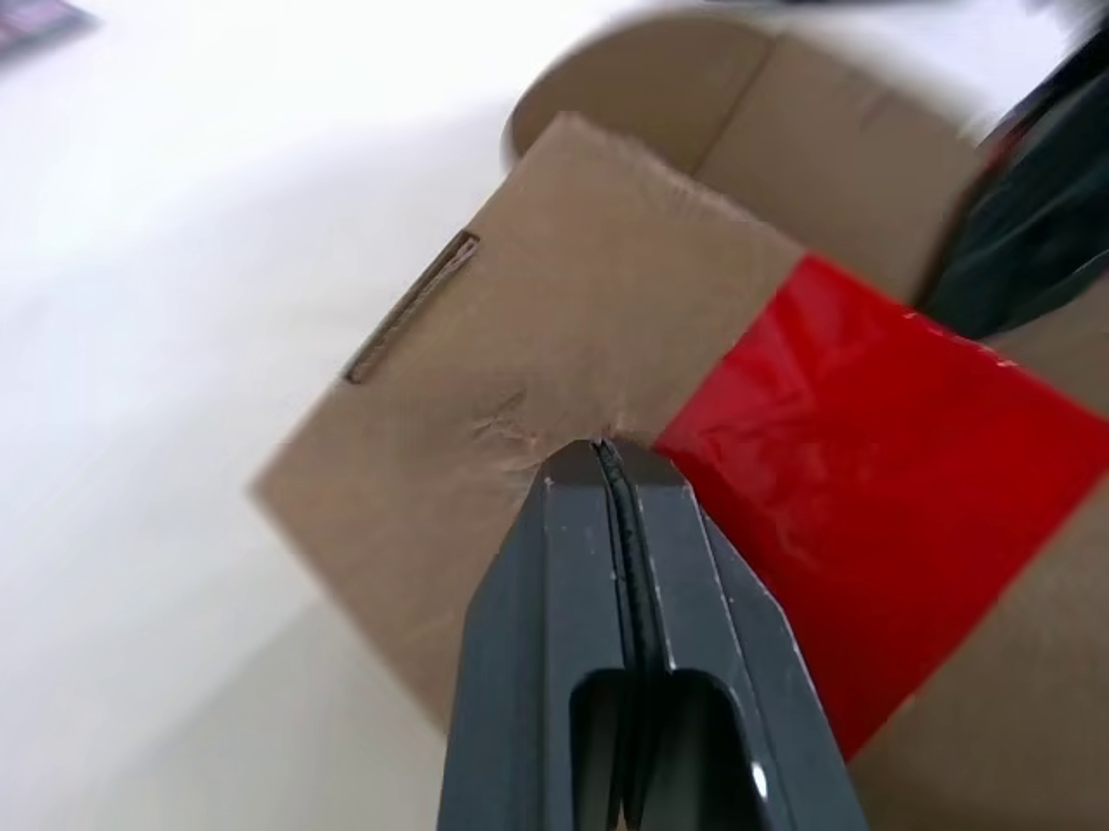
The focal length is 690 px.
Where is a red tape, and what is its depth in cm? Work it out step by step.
Position in the image: (865, 450)
Edge pixels: (717, 365), (991, 602)
Apparent size = sqrt((991 - 717)**2 + (602 - 365)**2) = 362 px
Actual size ~ 4.6 cm
Distance from the camera = focal length * actual size / apparent size = 690 * 4.6 / 362 = 8.8 cm
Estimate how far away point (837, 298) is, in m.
0.10
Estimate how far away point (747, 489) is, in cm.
9.6
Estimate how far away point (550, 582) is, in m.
0.06
